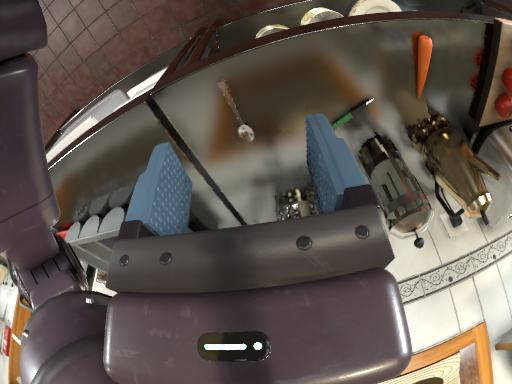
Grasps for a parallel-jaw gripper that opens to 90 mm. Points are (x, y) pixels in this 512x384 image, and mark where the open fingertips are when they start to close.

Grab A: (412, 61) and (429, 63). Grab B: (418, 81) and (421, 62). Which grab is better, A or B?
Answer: A

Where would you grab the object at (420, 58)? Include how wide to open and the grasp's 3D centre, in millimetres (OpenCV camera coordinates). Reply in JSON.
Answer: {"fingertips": [[407, 61], [434, 62]], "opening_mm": 64, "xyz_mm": [280, -221, 269]}

